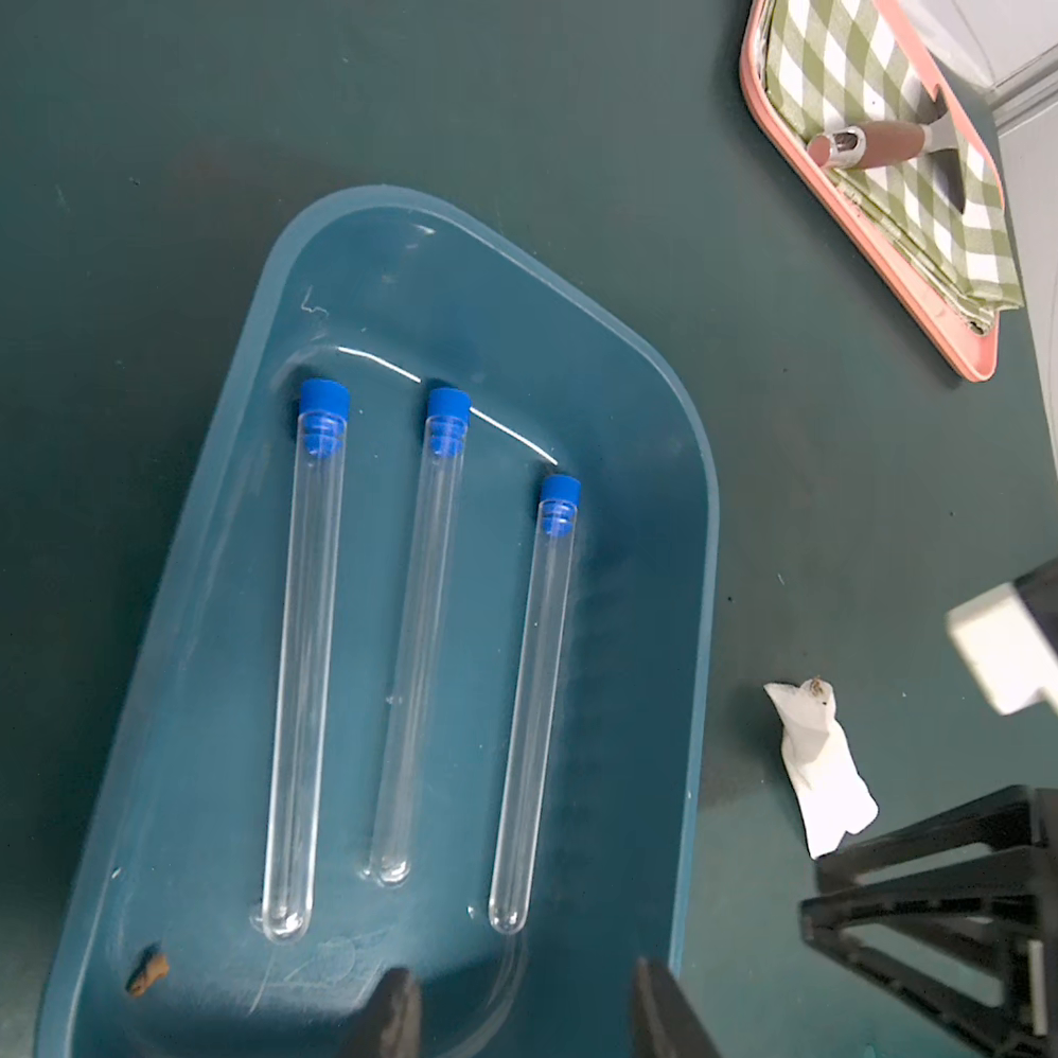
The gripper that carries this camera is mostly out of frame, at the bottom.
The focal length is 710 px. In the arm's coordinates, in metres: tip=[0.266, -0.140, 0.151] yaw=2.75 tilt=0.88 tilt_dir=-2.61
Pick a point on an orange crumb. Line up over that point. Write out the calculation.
Orange crumb: pixel (150, 972)
Where the gripper would land: (245, 886)
Offset right in the picture ≈ -0.023 m
Offset up in the picture ≈ -0.017 m
Picture right, in the arm's axes = (cos(yaw), sin(yaw)) = (cos(2.75), sin(2.75)) = (-0.924, 0.382)
Picture up, in the arm's axes = (-sin(yaw), cos(yaw)) = (-0.382, -0.924)
Move = offset right · picture right + offset up · picture up = -0.023 · (-0.924, 0.382) + (-0.017) · (-0.382, -0.924) = (0.028, 0.007) m
Goal = tip + move = (0.266, -0.140) + (0.028, 0.007) = (0.294, -0.133) m
Distance to move = √(0.028² + 0.007²) = 0.029 m
Lined up before moving (within 0.02 m)? 0.029 ≥ 0.02, so no
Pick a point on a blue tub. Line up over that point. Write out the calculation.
Blue tub: pixel (695, 617)
Where the gripper would land: (245, 886)
Offset right in the picture ≈ 0.125 m
Offset up in the picture ≈ 0.078 m
Picture right, in the arm's axes = (cos(yaw), sin(yaw)) = (cos(2.75), sin(2.75)) = (-0.924, 0.382)
Picture up, in the arm's axes = (-sin(yaw), cos(yaw)) = (-0.382, -0.924)
Move = offset right · picture right + offset up · picture up = 0.125 · (-0.924, 0.382) + 0.078 · (-0.382, -0.924) = (-0.145, -0.024) m
Goal = tip + move = (0.266, -0.140) + (-0.145, -0.024) = (0.121, -0.164) m
Distance to move = √((-0.145)² + (-0.024)²) = 0.147 m
Lined up before moving (within 0.02 m)? 0.147 ≥ 0.02, so no
